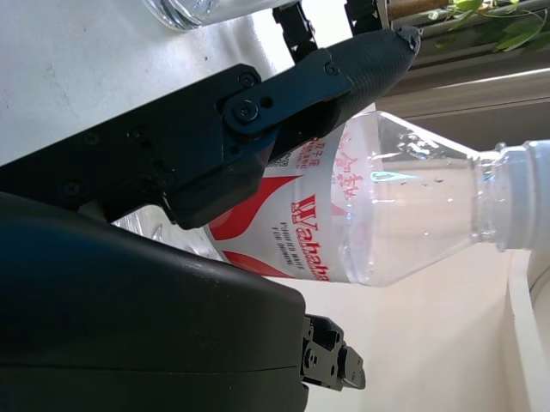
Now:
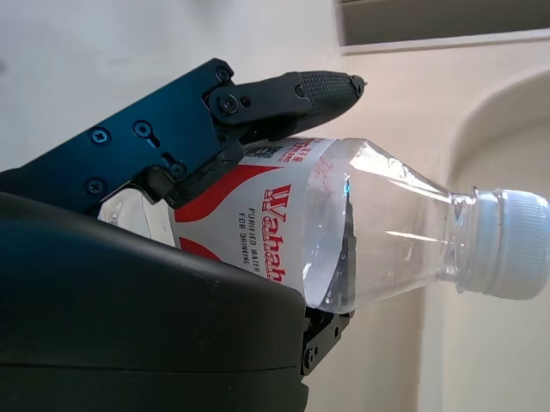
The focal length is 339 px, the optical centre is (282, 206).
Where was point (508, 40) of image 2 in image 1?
out of view
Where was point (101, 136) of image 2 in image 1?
on the gripper
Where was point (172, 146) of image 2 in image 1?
moved
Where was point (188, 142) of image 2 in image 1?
moved
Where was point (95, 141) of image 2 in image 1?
on the gripper
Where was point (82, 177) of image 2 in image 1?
on the gripper
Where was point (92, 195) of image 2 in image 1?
on the gripper
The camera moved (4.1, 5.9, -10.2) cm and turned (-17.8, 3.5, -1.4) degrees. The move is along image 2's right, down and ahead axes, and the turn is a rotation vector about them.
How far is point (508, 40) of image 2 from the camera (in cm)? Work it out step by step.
Same point in image 1: out of view, so can't triangulate
Depth by eye ≈ 77.8 cm
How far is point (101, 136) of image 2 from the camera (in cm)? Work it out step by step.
Same point in image 1: it moves with the camera, so can't triangulate
Depth by eye ≈ 7.2 cm
